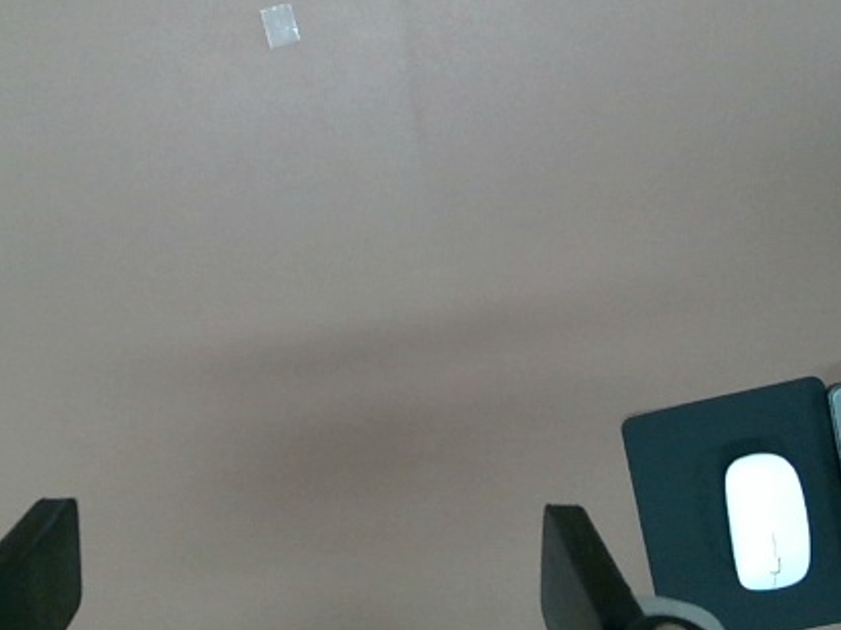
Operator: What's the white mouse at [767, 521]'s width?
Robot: 5.9 centimetres
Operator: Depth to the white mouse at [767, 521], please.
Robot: 61.6 centimetres
